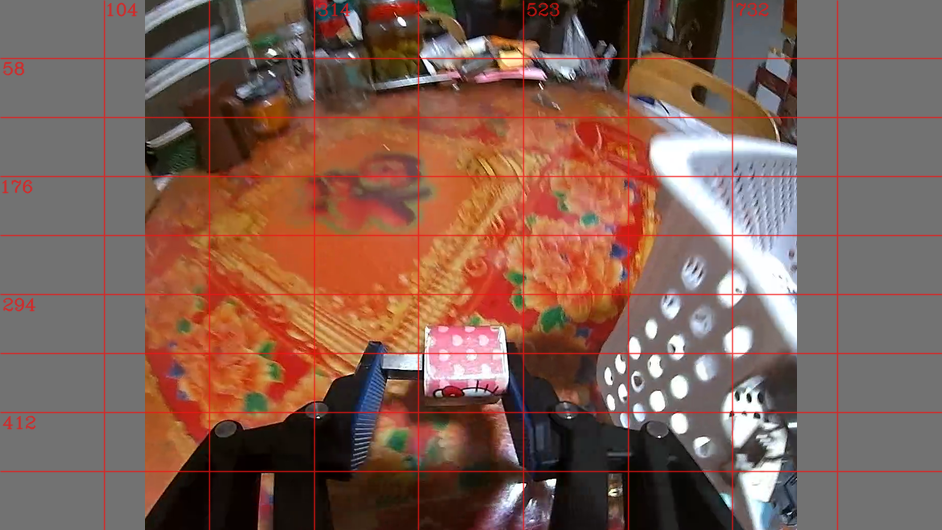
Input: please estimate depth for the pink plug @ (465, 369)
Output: Approx. 9.9cm
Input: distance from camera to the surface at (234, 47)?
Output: Approx. 29.7cm
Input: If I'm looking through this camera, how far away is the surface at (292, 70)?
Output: Approx. 37.7cm
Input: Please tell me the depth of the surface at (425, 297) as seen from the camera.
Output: Approx. 19.7cm
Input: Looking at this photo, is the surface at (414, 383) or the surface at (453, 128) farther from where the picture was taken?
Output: The surface at (453, 128)
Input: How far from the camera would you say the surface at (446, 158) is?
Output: Approx. 30.4cm
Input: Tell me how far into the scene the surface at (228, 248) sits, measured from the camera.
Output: Approx. 22.0cm
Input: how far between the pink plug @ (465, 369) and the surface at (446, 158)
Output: Approx. 25.0cm
